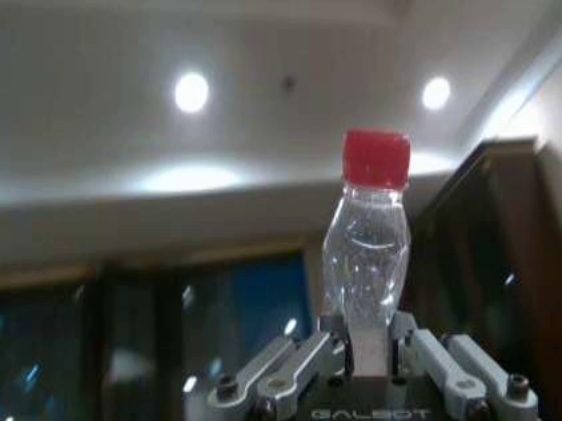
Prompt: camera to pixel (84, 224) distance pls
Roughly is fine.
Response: Its depth is about 293 cm.

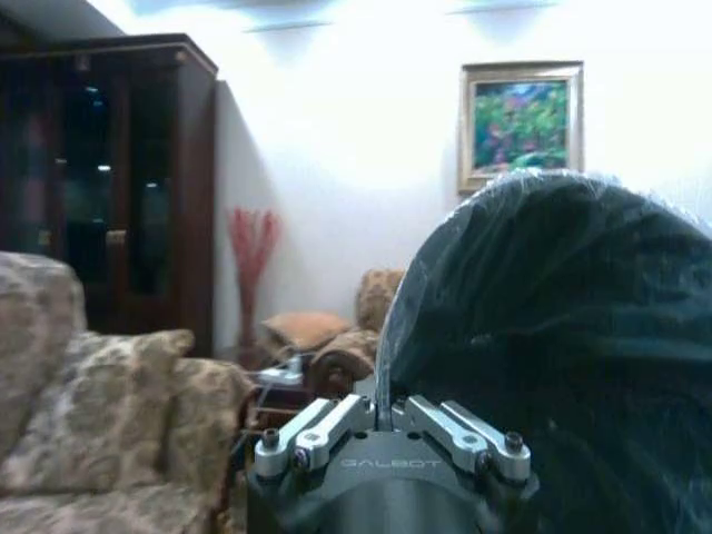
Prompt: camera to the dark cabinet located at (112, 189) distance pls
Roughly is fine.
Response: Its depth is about 245 cm.

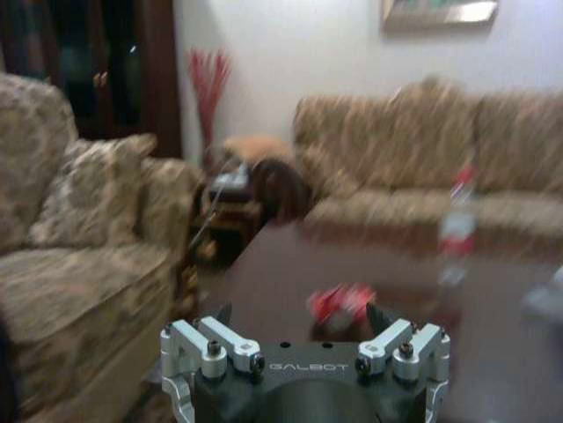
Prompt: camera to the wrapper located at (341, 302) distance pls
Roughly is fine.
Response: Its depth is about 58 cm.

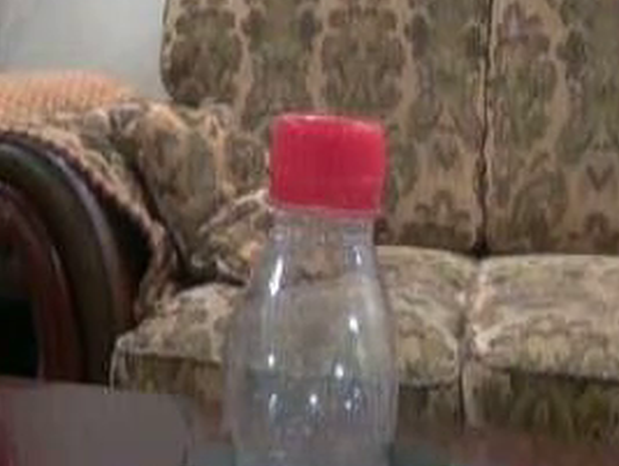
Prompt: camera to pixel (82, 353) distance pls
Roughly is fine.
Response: Its depth is about 122 cm.

